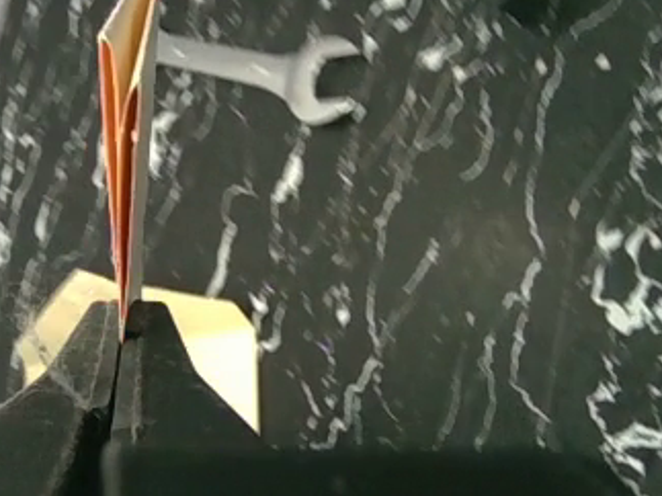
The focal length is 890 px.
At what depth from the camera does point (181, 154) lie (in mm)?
543

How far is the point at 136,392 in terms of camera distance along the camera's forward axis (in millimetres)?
97

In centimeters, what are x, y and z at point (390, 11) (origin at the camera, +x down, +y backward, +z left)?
(-12.1, -46.0, -2.9)

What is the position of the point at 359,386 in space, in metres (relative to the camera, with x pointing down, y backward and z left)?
(0.065, -0.432, -0.012)

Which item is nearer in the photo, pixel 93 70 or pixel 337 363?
pixel 337 363

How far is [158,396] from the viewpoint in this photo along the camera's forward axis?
0.316 feet

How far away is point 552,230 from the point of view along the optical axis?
386mm

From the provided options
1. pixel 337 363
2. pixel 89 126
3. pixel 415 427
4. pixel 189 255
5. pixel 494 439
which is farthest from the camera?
pixel 89 126

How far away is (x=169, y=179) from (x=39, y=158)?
0.159 meters

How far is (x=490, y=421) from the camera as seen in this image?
38.8 cm

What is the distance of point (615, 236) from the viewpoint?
1.211 feet

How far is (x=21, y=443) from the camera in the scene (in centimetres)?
8.1

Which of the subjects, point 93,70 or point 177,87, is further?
point 93,70

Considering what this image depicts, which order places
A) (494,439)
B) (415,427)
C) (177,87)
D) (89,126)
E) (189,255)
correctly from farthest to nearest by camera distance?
(89,126) > (177,87) > (189,255) > (415,427) > (494,439)

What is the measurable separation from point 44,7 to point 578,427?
0.528 metres

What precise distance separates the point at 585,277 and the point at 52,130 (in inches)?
16.62

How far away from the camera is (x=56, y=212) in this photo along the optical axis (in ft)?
2.043

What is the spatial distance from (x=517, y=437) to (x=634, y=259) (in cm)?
8.4

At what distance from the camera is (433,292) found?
16.36 inches

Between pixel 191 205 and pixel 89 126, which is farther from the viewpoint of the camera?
pixel 89 126

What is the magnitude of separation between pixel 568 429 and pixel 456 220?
102mm

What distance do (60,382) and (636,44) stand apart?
1.085 feet

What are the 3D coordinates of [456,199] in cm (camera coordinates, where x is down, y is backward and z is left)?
(-2.2, -41.7, -5.4)
